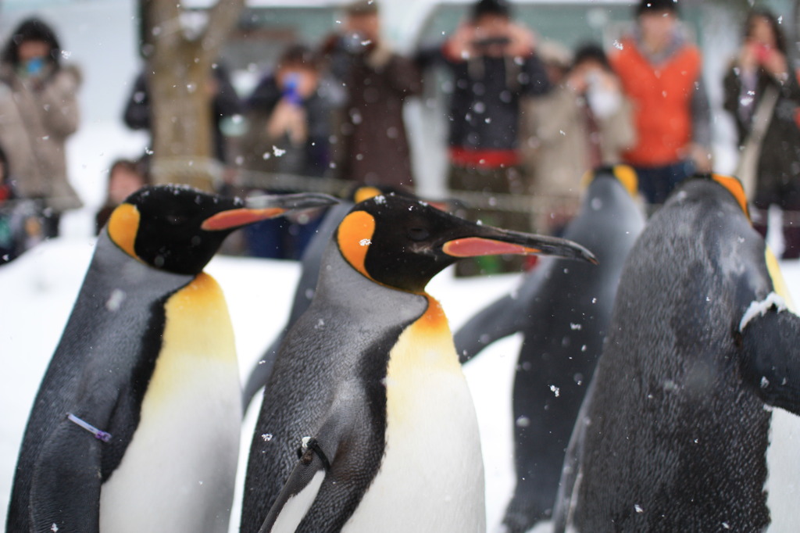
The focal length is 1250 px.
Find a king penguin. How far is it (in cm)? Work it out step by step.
Pixel: (558, 338)
Edge pixels: (506, 530), (608, 168)
Apparent size = √((608 − 506)² + (530 − 168)²) = 376 px
True size ≈ 72.0 cm
Depth = focal length × true size / apparent size = 1250 × 72.0 / 376 = 239.4 cm
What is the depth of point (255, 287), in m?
3.019
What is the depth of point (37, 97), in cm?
292.3
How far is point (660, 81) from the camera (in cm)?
311.2
